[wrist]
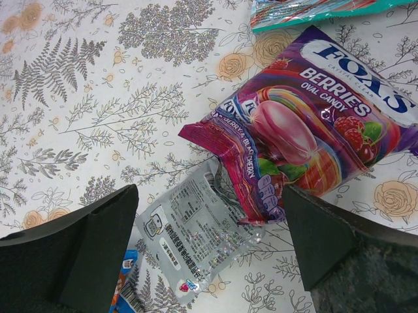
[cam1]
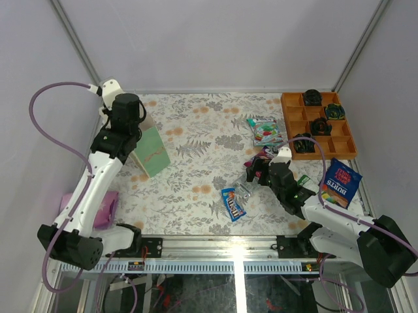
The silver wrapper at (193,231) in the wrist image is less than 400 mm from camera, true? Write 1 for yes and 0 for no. 1
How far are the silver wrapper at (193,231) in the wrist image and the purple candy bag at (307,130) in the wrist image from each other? Around 121 mm, point to point.
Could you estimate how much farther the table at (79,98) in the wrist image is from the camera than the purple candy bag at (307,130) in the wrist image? by 141 mm
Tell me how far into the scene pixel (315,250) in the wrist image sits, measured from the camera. It's about 104 mm away.
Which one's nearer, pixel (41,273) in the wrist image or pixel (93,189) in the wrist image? Pixel (41,273) in the wrist image, it seems.
